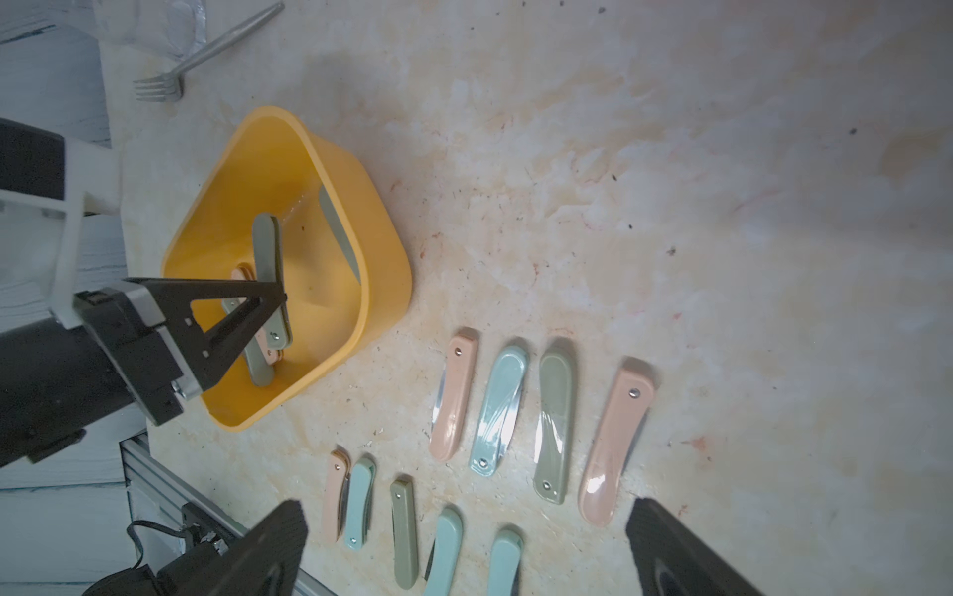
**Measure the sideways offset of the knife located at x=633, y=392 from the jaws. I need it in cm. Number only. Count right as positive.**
9.5

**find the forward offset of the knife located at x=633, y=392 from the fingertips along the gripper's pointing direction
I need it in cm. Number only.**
9.6

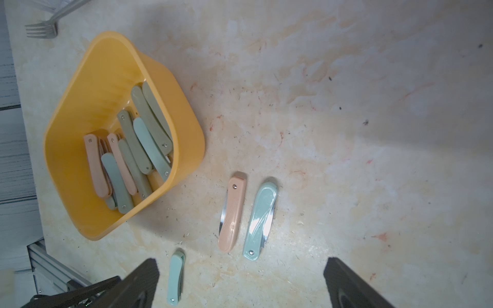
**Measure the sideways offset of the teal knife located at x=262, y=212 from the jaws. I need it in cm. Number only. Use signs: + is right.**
2.1

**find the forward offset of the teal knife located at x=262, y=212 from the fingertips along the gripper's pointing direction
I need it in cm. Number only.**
9.2

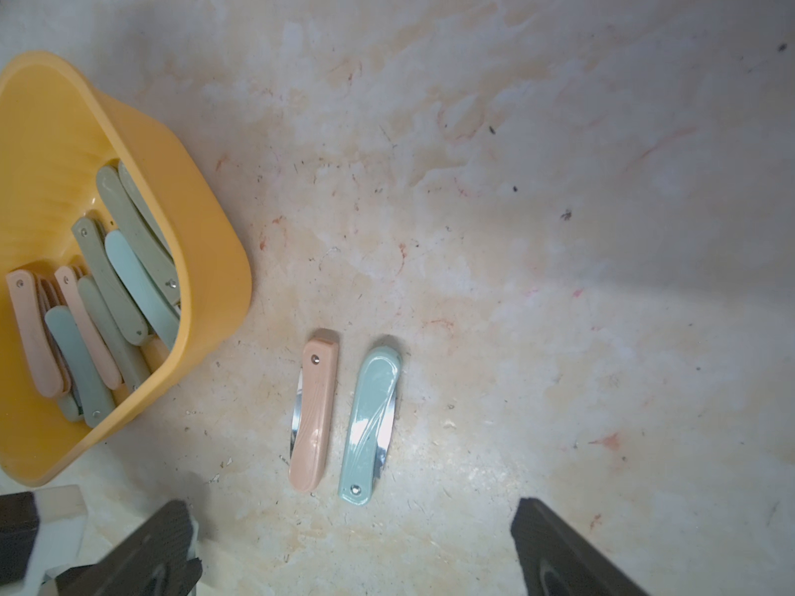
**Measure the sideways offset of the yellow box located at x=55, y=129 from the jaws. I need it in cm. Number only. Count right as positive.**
-17.2

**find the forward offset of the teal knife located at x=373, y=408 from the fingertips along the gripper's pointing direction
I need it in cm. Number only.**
8.7

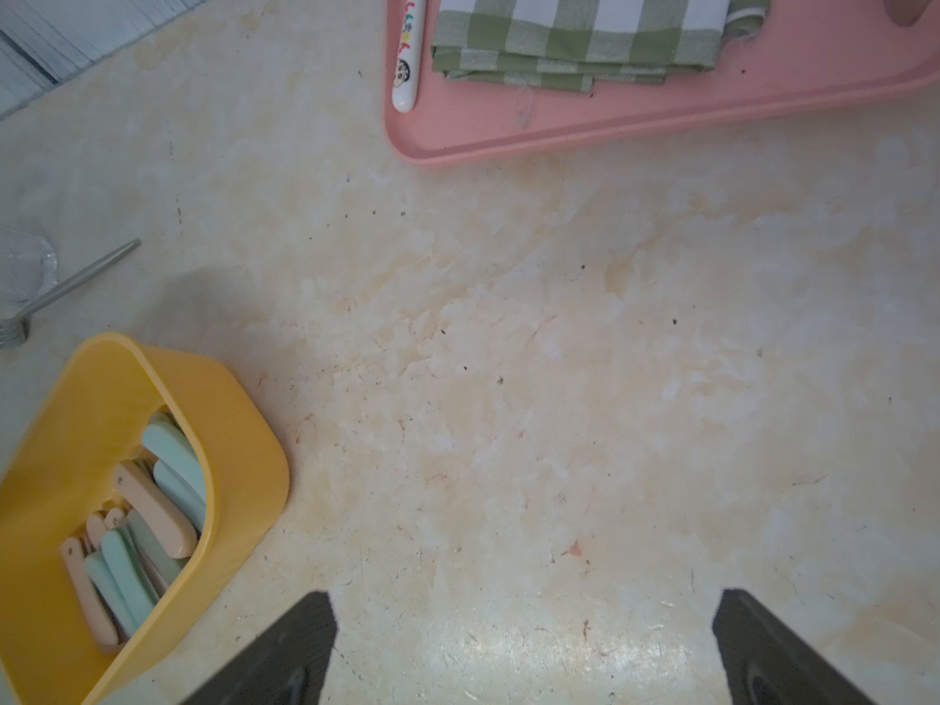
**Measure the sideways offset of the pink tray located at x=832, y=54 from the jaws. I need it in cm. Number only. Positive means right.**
14.7

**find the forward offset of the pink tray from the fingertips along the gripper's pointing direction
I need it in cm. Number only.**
17.7

